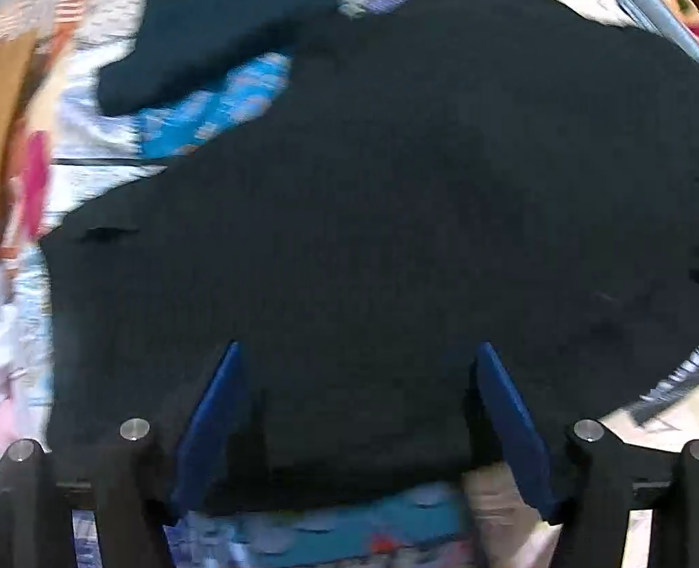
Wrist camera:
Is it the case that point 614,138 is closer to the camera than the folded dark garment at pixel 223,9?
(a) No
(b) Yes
(b)

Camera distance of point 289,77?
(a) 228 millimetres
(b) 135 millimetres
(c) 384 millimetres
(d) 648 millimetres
(a)

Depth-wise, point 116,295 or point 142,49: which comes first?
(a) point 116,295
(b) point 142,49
(a)

